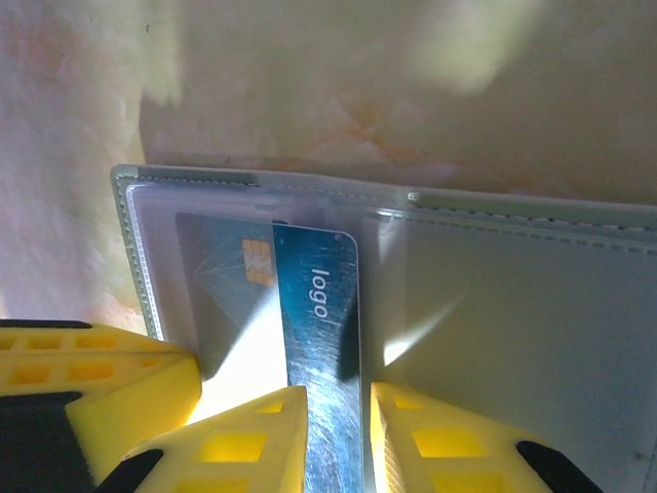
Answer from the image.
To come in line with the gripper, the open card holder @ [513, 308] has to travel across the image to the left.
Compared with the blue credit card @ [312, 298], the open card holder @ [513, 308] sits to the right in the photo.
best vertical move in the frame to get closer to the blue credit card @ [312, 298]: up
